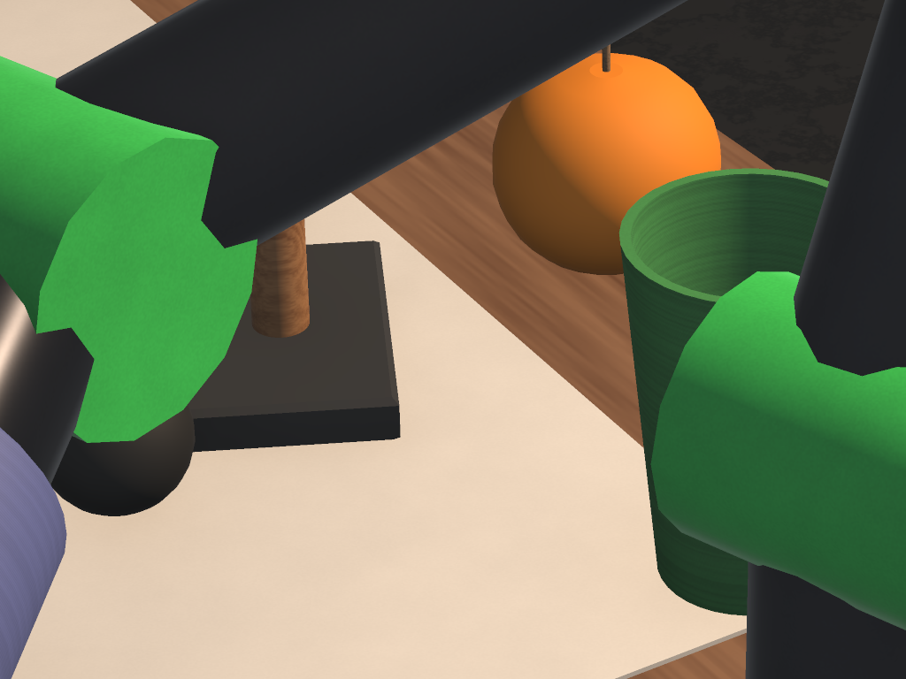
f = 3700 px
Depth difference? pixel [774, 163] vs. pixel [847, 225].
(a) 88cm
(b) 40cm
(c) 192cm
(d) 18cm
c
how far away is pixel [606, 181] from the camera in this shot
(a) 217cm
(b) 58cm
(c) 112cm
c
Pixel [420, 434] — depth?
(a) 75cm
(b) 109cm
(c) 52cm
b
